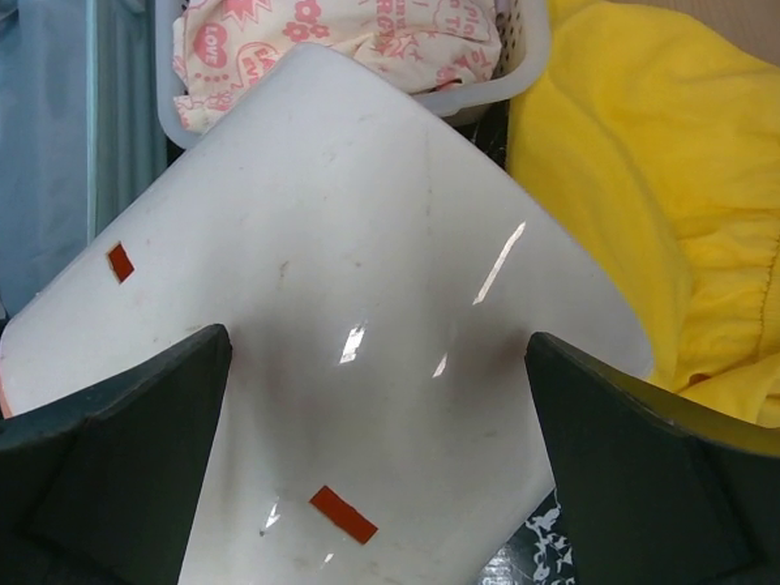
Question: Quick sanity check: is the pink garment at pixel (419, 26) closer than 520mm to the end effector tips? (yes/no)
Answer: Yes.

Question: What is the lateral distance, with direction, from the gripper tips to the white basket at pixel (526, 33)?
Answer: Right 91mm.

